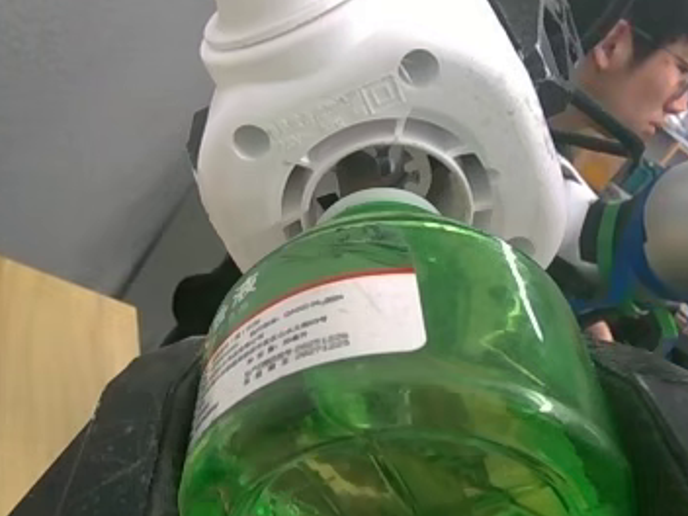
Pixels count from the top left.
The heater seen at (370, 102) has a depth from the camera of 114 mm.
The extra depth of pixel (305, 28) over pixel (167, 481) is 43 mm.
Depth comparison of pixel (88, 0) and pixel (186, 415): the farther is pixel (88, 0).
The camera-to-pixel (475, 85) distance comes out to 113 mm.
